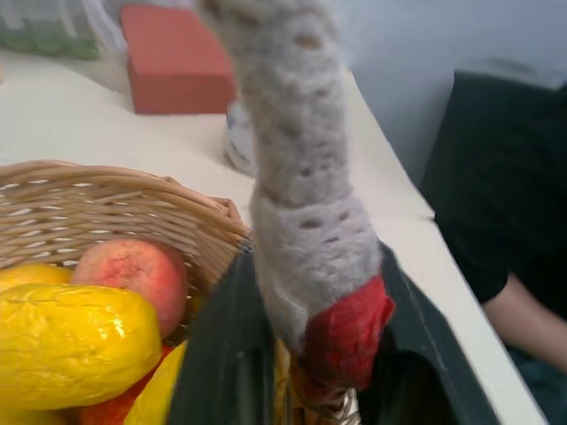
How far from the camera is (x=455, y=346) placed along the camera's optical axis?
0.061 m

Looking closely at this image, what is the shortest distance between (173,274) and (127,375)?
0.191ft

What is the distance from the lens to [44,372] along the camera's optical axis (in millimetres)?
127

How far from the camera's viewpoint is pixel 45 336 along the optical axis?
129 millimetres

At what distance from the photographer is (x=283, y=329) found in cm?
6.1

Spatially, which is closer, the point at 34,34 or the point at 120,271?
the point at 120,271

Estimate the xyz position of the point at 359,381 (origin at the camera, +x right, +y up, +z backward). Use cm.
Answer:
(1.4, -3.0, -6.2)

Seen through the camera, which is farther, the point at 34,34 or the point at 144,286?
the point at 34,34

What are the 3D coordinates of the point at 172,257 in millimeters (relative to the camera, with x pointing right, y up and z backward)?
(-59, -25, -194)

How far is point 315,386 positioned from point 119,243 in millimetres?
154

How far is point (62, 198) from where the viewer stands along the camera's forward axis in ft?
0.629

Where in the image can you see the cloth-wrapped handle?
(301, 212)

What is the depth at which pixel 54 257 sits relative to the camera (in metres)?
0.203

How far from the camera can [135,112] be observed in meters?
0.417

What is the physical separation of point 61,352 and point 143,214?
0.086 metres

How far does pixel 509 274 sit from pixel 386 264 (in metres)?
0.407

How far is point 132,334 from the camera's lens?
0.145 metres

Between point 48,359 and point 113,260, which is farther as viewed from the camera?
point 113,260
